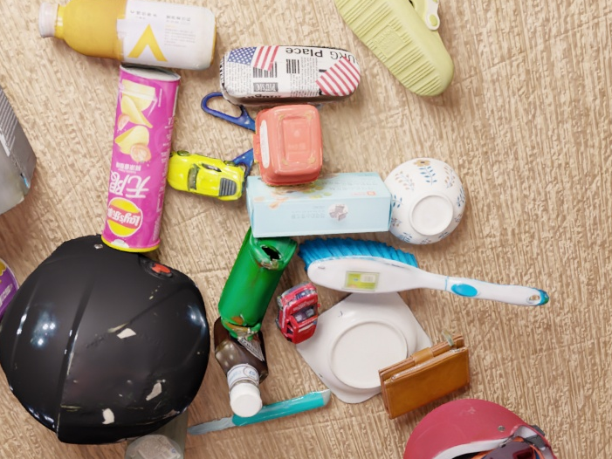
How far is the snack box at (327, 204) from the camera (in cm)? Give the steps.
Edge pixels: (246, 207), (391, 202)
Physical size parallel to the image plane ≈ 17.9 cm
Apparent size = √((391 − 246)² + (207 − 202)²) = 145 px
Focal length ≈ 800 px
Depth = focal length × physical size ÷ apparent size = 800 × 17.9 ÷ 145 = 98.8 cm
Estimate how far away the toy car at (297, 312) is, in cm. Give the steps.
Edge pixels: (297, 284), (297, 344)
Physical size parallel to the image plane ≈ 7.8 cm
Apparent size = 344 − 284 = 60 px
Depth = focal length × physical size ÷ apparent size = 800 × 7.8 ÷ 60 = 104.0 cm
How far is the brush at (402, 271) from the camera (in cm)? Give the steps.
Edge pixels: (307, 274), (545, 292)
Physical size parallel to the image plane ≈ 31.0 cm
Apparent size = √((545 − 307)² + (292 − 274)²) = 239 px
Depth = focal length × physical size ÷ apparent size = 800 × 31.0 ÷ 239 = 103.8 cm
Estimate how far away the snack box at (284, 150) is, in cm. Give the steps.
Edge pixels: (288, 104), (288, 185)
Physical size parallel to the image plane ≈ 9.4 cm
Apparent size = 185 − 104 = 81 px
Depth = focal length × physical size ÷ apparent size = 800 × 9.4 ÷ 81 = 92.8 cm
